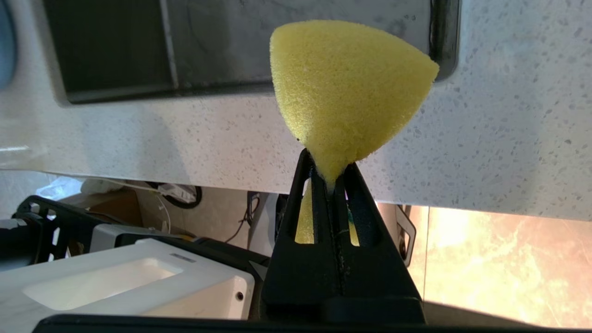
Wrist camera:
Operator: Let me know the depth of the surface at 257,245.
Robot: 1206 mm
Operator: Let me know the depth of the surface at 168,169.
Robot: 381 mm
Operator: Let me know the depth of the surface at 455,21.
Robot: 226 mm
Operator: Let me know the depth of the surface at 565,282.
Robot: 1021 mm
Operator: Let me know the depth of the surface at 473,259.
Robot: 1131 mm
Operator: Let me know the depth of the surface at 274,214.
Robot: 1166 mm
